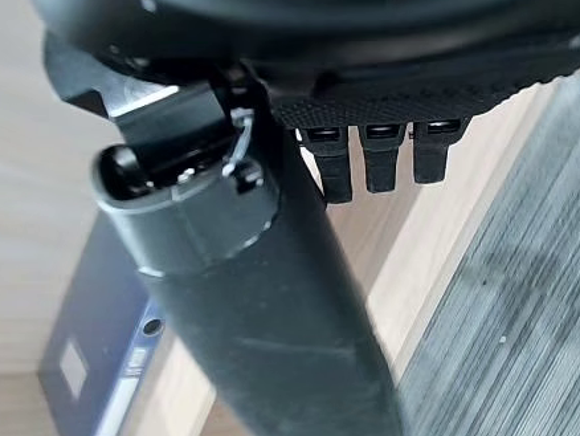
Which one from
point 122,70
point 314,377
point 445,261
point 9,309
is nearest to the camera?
point 122,70

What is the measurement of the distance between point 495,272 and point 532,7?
741mm

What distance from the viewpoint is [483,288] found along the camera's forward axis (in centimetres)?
70.0

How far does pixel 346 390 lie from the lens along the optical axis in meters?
0.086

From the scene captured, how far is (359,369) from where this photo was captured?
0.084 metres

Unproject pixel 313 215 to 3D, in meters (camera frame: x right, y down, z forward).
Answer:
(0.005, 0.000, 0.076)

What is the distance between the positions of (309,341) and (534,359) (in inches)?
28.05

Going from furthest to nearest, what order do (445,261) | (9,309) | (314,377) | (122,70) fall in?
(445,261) > (9,309) > (314,377) > (122,70)

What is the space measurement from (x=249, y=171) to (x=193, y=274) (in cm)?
2.0

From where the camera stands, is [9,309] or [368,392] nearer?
[368,392]

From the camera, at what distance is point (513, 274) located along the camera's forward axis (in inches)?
26.34

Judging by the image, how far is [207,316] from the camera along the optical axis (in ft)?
0.244

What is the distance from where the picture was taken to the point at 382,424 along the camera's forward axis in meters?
0.094

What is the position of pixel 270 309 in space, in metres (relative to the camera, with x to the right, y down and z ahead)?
(-0.003, 0.017, 0.074)

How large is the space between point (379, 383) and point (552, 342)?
68.5 centimetres

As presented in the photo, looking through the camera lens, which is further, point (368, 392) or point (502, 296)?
point (502, 296)

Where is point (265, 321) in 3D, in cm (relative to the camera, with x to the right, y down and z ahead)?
(-0.4, 1.9, 7.5)

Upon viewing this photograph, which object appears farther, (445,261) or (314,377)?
(445,261)

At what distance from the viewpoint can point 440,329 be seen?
0.743 meters

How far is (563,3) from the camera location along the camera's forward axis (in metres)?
0.045

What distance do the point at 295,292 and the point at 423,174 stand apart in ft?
0.276

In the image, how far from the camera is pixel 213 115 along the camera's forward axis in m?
0.063

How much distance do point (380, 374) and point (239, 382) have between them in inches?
1.26
